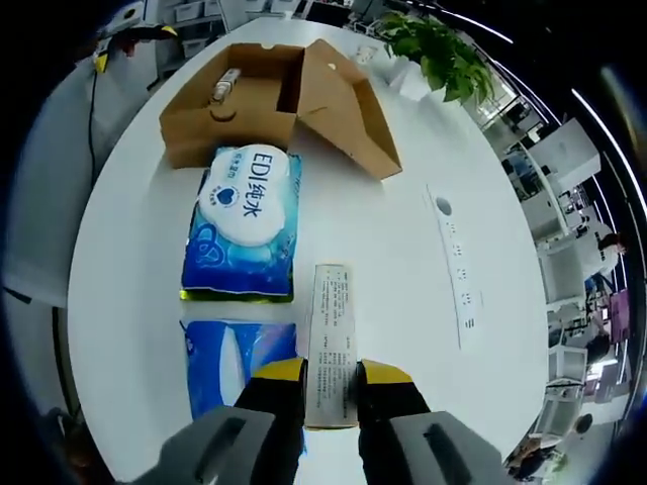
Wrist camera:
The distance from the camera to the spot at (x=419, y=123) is 17.3 inches.
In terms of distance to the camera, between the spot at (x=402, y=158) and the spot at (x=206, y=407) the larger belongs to the spot at (x=402, y=158).
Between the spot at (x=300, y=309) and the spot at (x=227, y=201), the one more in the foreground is the spot at (x=227, y=201).
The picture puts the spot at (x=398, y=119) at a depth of 16.0 inches.
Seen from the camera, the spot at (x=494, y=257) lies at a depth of 14.9 inches.
